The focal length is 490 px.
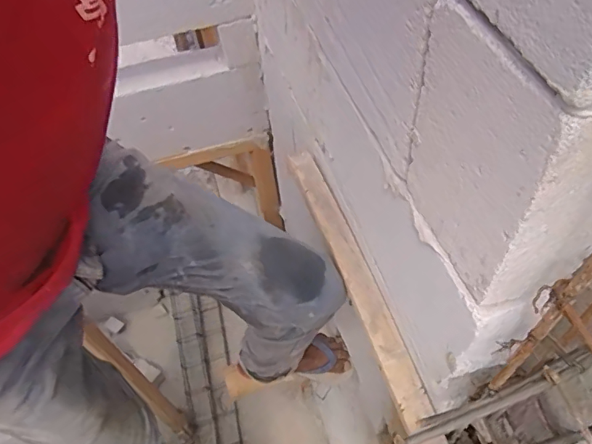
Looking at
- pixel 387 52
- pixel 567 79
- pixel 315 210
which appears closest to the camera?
pixel 567 79

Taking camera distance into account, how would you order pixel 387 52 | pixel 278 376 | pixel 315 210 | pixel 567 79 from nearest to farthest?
pixel 567 79, pixel 387 52, pixel 315 210, pixel 278 376

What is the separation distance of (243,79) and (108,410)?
2.430 feet

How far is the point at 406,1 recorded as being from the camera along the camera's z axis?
35.7 centimetres

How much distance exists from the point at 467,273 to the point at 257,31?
2.643 feet

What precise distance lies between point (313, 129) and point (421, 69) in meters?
0.44

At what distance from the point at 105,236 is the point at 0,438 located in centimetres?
208.4

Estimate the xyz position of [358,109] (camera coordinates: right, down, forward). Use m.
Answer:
(0.071, -0.125, 0.544)

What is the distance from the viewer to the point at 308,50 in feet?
2.22

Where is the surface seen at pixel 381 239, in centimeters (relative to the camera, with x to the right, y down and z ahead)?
(10.6, 2.2, 59.2)

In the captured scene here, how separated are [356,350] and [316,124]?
508 mm

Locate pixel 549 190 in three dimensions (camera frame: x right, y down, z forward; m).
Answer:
(0.148, -0.018, 0.273)

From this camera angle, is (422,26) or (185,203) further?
(185,203)

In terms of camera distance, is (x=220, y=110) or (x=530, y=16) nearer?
(x=530, y=16)

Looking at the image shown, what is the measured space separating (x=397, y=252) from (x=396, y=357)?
6.16 inches

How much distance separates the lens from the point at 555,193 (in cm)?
27.7

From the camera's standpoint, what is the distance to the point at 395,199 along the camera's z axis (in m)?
0.49

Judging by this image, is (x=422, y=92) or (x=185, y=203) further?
(x=185, y=203)

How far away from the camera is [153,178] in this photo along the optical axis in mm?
639

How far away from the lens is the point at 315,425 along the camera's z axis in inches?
107.90

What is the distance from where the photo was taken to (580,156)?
0.25 metres

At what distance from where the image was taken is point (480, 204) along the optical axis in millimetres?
338

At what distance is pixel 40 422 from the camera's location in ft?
2.03
